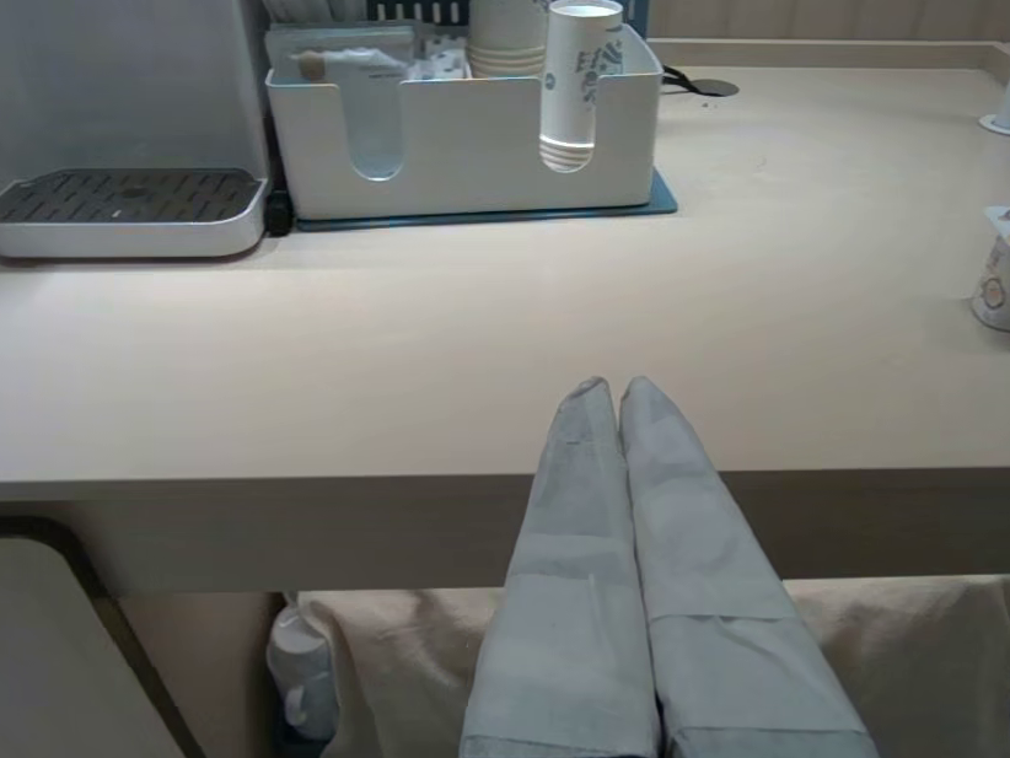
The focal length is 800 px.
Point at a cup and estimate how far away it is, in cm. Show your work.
Location: (576, 55)
Edge pixels: (545, 68), (611, 73)
Size in pixels = sqrt((611 - 545)**2 + (73 - 68)**2) = 66 px
True size ~ 4.7 cm
Depth = focal length * true size / size in pixels = 800 * 4.7 / 66 = 57.0 cm
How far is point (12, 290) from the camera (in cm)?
53.3
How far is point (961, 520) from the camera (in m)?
0.44
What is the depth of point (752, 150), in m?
0.73
